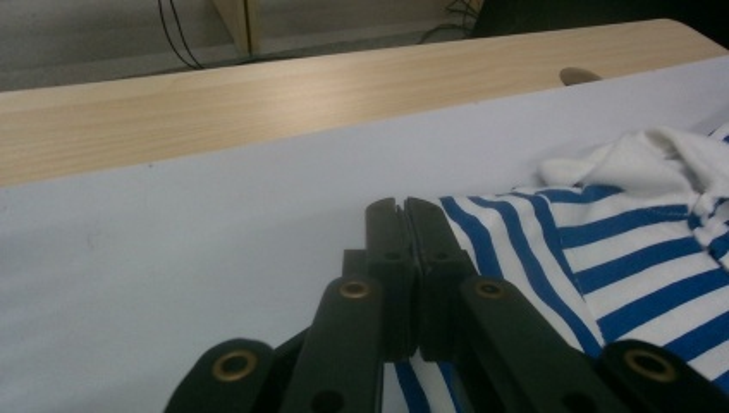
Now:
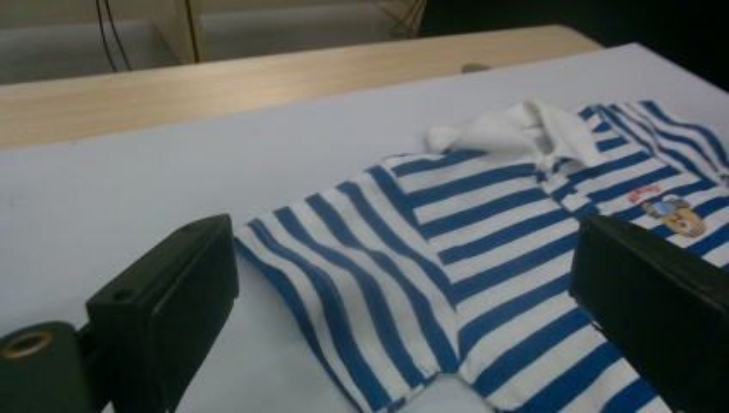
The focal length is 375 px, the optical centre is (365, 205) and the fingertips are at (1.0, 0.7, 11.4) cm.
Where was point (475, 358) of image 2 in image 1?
out of view
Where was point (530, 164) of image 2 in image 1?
[681, 205]
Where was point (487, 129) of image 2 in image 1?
[628, 162]
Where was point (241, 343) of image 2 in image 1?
out of view
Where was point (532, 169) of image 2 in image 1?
[683, 212]
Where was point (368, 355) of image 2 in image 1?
out of view
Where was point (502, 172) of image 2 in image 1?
[648, 214]
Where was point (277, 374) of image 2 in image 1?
out of view
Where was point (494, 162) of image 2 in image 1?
[634, 200]
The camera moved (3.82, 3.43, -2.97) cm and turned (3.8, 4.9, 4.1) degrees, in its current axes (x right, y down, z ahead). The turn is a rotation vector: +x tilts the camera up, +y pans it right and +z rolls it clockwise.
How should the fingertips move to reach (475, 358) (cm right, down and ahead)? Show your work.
Match in image 1: out of view, so can't triangulate
Depth ~ 16.3 cm
Right of the camera = (x - centre x) * depth / focal length = (475 - 365) * 16.3 / 375 = 4.8 cm
Down from the camera = (y - centre y) * depth / focal length = (358 - 205) * 16.3 / 375 = 6.7 cm
From the fingertips = (right, down, depth) - fingertips = (4.8, 6.7, 16.3) - (1.0, 0.7, 11.4) = (3.8, 6.0, 4.9) cm
Would the fingertips close on that exact spot? no
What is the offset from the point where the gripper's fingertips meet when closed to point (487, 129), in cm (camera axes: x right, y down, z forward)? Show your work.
Match in image 1: (628, 162)
Lens distortion: small
Without the rotation = (628, 162) rotated by (-3.8, -4.9, -4.1) degrees = (579, 172)
Parallax in x = 579 - 487 = 92 px
Pixels from centre = 579 - 365 = 214 px
Depth = (focal length * move right - pixels from centre * move ahead) / parallax = (375 * 3.82 - 214 * (-2.97)) / 92 = (1432.5 - (-635.58)) / 92 = 2068.08 / 92 = 22.5 cm
Right of the camera = (x - centre x) * depth / focal length = (487 - 365) * 22.5 / 375 = 7.3 cm
Down from the camera = (y - centre y) * depth / focal length = (129 - 205) * 22.5 / 375 = -4.6 cm
From the fingertips = (right, down, depth) - fingertips = (7.3, -4.6, 22.5) - (1.0, 0.7, 11.4) = (6.3, -5.3, 11.1) cm
Would the fingertips close on that exact spot? no
